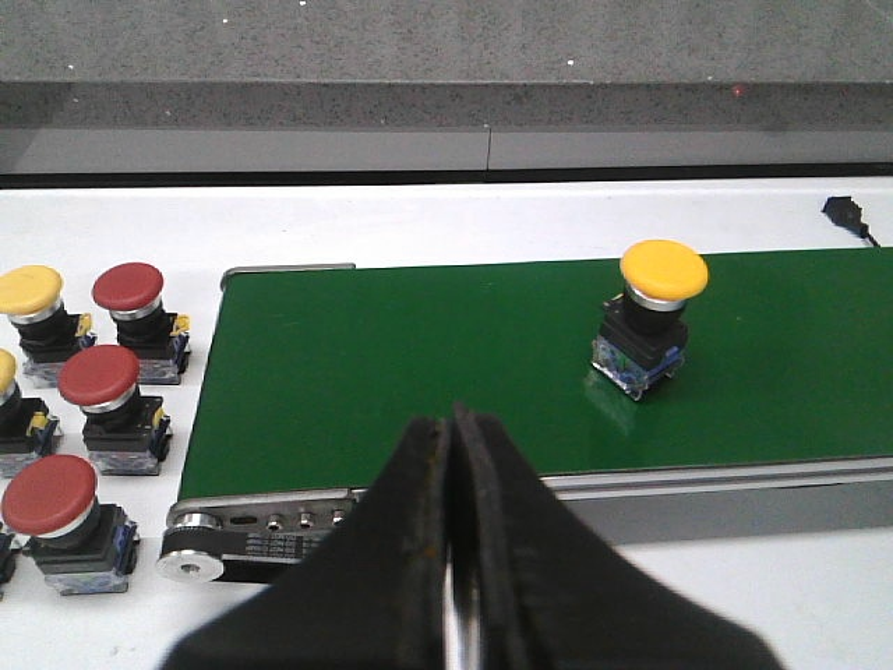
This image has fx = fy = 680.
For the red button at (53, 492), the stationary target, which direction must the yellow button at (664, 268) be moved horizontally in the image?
left
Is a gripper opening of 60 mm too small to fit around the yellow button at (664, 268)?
no
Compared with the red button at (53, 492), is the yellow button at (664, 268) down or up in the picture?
up
